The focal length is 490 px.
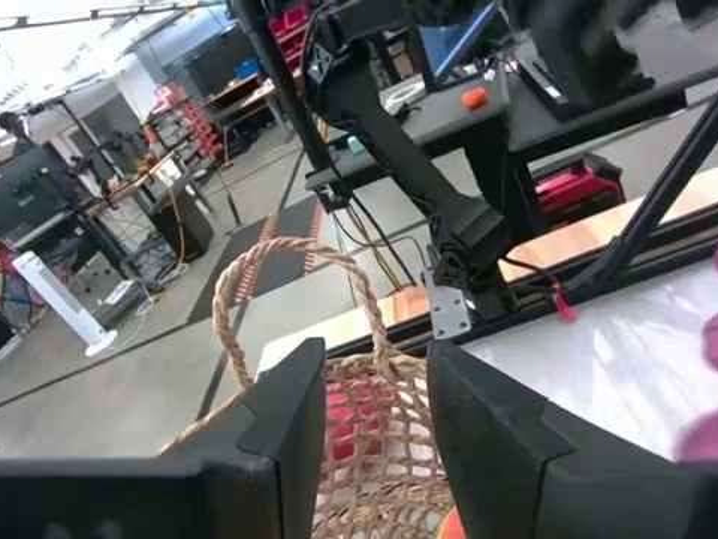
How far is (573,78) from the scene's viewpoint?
0.843 feet

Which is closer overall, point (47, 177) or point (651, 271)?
point (651, 271)

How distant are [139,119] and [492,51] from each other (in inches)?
169.32

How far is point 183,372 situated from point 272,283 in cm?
76.7

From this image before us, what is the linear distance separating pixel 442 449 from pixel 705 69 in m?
0.98

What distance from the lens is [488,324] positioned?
2.060 ft

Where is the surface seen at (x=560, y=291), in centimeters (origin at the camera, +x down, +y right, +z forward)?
(2.7, 24.6, 60.7)

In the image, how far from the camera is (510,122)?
1.02m

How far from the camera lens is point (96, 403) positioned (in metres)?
2.89

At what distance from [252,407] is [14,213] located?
157.23 inches

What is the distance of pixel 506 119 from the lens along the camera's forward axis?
3.005 ft

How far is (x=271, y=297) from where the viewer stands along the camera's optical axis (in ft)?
9.64

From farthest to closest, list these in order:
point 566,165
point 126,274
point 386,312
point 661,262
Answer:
point 126,274 > point 566,165 > point 386,312 > point 661,262

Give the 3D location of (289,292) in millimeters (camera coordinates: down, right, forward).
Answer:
(139, -420, 2890)

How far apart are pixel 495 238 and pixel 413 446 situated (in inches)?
10.38

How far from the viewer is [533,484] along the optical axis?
0.06m

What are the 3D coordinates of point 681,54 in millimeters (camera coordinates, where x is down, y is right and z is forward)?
(-387, 580, 901)

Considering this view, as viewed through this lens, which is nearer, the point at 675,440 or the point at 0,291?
the point at 675,440

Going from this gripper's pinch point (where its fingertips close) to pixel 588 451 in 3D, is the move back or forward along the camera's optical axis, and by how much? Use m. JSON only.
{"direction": "back", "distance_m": 0.049}

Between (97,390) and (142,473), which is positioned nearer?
(142,473)

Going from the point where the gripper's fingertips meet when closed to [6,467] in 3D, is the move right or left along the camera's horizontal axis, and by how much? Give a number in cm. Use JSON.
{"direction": "left", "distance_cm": 3.0}

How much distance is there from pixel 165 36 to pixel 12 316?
3.02m

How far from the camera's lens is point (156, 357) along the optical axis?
9.903 feet

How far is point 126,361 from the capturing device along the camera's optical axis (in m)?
3.17

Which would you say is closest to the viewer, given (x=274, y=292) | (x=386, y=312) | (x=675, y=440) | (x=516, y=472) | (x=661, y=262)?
(x=516, y=472)

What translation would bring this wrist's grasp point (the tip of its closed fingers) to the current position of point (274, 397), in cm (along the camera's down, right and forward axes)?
(0.0, -1.7, -3.5)

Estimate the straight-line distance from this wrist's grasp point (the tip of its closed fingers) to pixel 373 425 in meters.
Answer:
0.37
